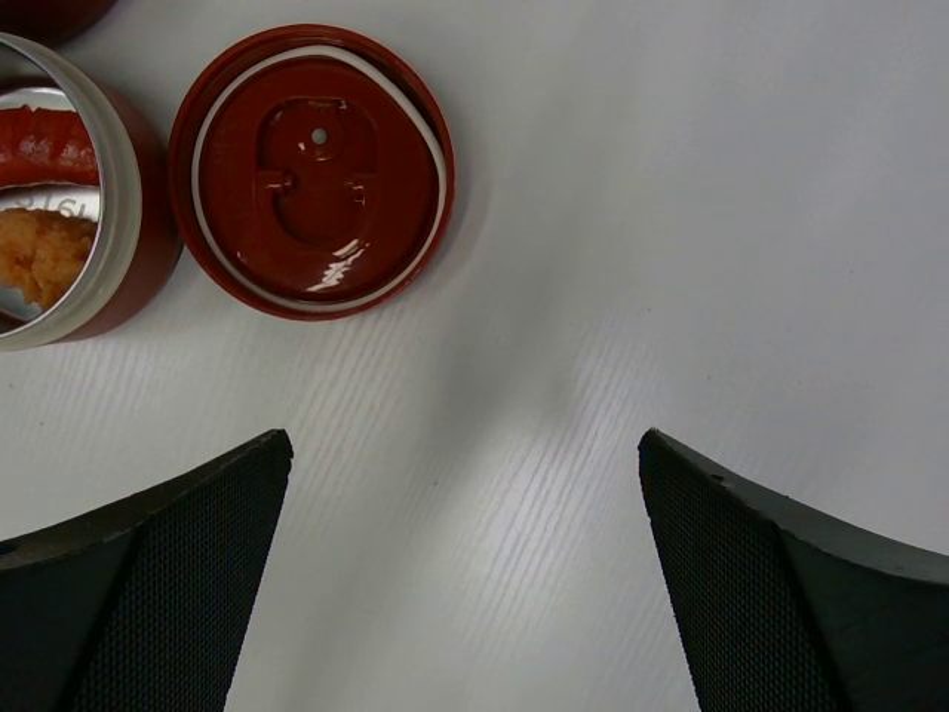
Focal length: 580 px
The side offset from the fingertips to the red lid at 315,162 works out to 6.2 cm left.
The red lid at 315,162 lies ahead of the gripper tips, along the gripper axis, by 13.8 cm.
